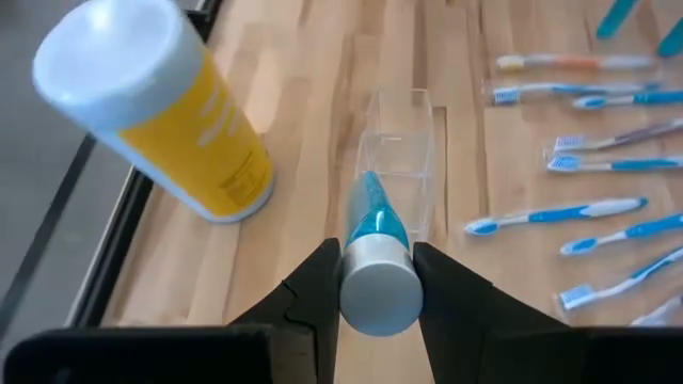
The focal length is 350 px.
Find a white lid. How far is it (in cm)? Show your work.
Location: (380, 298)
Edge pixels: (381, 234), (381, 335)
Apparent span = 335 - 234 = 101 px
Physical span: about 3.0 cm
Depth = focal length * physical span / apparent span = 350 * 3.0 / 101 = 10.4 cm
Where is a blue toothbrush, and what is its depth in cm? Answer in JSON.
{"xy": [651, 228], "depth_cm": 33.5}
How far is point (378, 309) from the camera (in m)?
0.097
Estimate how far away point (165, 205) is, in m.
0.428
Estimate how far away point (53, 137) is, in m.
1.714
